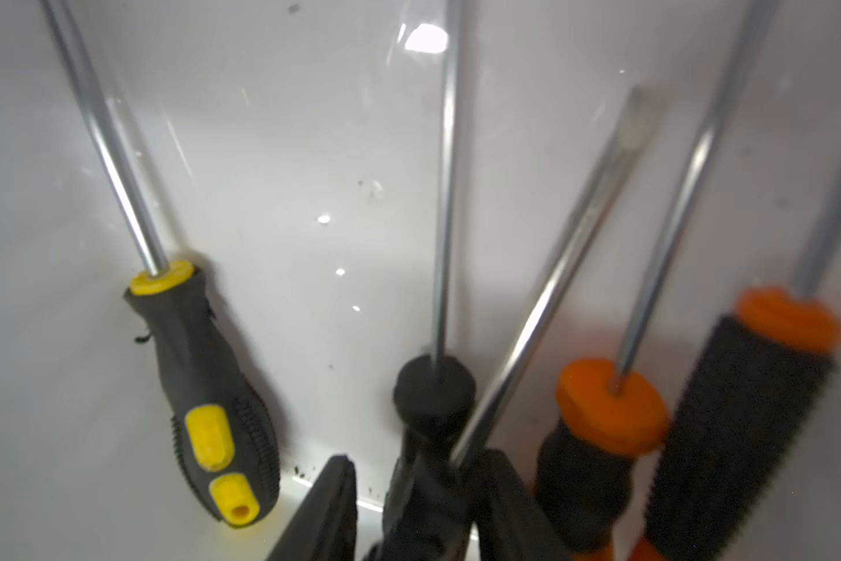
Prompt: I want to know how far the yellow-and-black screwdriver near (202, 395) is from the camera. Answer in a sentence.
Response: Relative to the camera, the yellow-and-black screwdriver near (202, 395) sits at a depth of 104 millimeters.

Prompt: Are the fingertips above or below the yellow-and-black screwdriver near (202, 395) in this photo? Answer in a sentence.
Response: In the photo, the fingertips are below the yellow-and-black screwdriver near (202, 395).

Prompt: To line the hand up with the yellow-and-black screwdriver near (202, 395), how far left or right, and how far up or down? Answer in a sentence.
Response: The in-plane displacement between the gripper axis and the yellow-and-black screwdriver near (202, 395) amounts to 57 millimeters to the left and 10 millimeters up.

